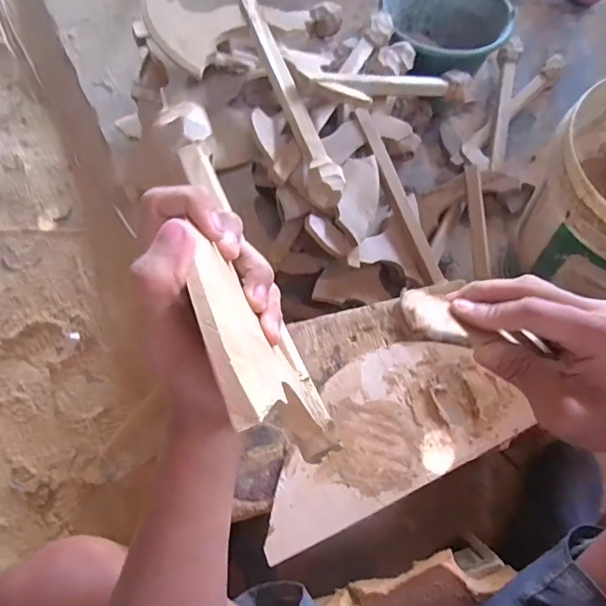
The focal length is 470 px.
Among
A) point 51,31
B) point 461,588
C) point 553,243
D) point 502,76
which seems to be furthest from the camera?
point 51,31

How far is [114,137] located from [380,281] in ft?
2.224

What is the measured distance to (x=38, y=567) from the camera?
0.315 metres

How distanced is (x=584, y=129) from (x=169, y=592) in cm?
82.5

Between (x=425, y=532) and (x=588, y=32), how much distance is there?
125.2 cm

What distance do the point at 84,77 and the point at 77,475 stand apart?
90.5 cm

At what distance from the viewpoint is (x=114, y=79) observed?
114.6cm

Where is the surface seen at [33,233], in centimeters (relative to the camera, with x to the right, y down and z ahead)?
(-58.2, -14.7, 106.6)

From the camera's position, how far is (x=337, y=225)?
73.6 cm

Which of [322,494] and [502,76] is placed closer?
[322,494]

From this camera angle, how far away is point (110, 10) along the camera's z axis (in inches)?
49.88

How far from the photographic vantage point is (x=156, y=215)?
24.5 centimetres

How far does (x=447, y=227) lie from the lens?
88.4 cm

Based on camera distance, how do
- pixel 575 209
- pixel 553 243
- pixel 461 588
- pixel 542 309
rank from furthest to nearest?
pixel 553 243
pixel 575 209
pixel 461 588
pixel 542 309

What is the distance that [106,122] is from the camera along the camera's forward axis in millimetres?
1092

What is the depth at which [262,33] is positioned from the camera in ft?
2.455

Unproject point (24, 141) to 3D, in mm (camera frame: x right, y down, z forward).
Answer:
(-658, -380, 1182)

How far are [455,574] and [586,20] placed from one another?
4.361ft

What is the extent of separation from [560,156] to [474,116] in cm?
49.6

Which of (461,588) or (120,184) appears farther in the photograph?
(120,184)

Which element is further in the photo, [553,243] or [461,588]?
[553,243]

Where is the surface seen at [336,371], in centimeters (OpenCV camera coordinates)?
(4.7, 9.4, 62.0)

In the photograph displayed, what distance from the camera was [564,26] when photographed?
3.766 feet
